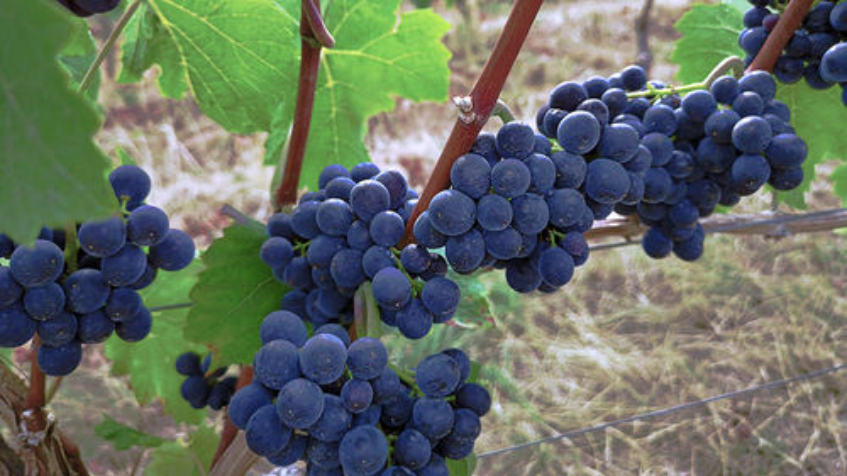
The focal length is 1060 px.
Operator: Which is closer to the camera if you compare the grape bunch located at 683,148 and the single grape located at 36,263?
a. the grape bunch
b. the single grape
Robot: b.
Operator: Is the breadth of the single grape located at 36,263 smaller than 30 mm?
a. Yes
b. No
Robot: a.
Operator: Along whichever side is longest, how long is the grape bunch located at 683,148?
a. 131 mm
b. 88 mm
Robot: b.
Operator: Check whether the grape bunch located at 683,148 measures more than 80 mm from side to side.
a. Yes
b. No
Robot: b.
